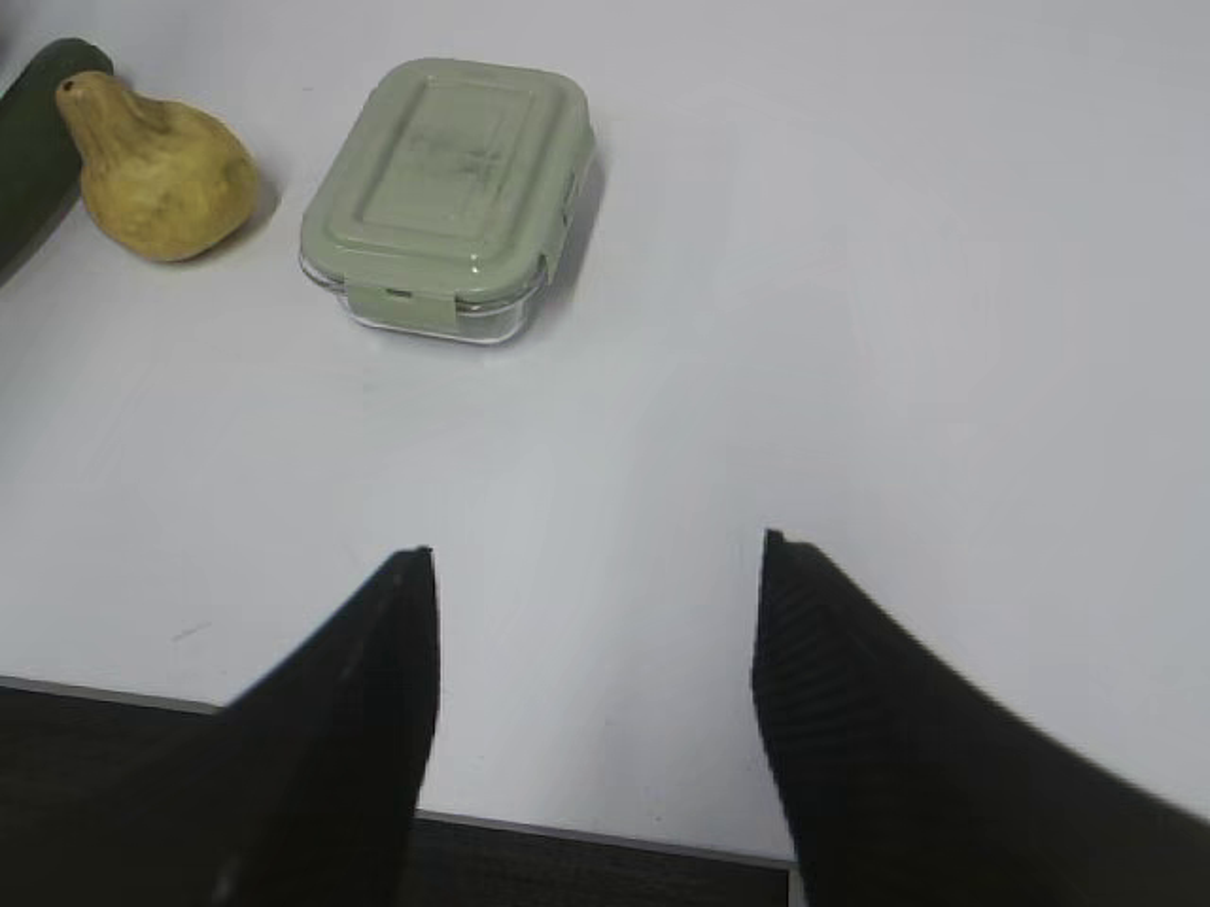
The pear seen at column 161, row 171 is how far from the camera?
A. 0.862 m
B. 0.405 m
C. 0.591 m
B
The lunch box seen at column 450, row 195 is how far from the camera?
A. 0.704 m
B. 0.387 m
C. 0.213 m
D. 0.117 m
B
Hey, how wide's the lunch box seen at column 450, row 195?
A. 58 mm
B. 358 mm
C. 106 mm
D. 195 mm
C
